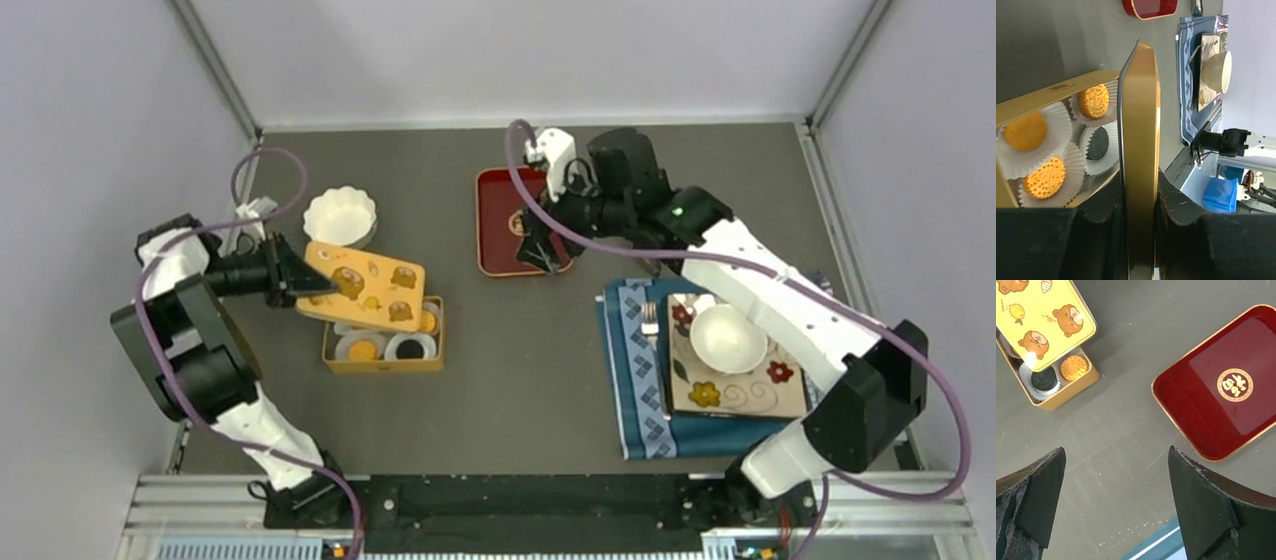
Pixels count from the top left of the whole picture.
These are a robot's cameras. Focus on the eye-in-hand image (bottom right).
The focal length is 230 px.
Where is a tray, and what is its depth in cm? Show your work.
Pixel: (1230, 410)
Edge pixels: (1208, 338), (1272, 426)
Apparent span = sqrt((1272 - 1208)**2 + (426 - 338)**2) = 109 px
Physical span ~ 16.9 cm
Distance = focal length * physical span / apparent span = 230 * 16.9 / 109 = 35.7 cm
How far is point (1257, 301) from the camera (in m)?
0.39
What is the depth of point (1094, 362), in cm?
41.1
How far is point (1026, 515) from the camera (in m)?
0.09
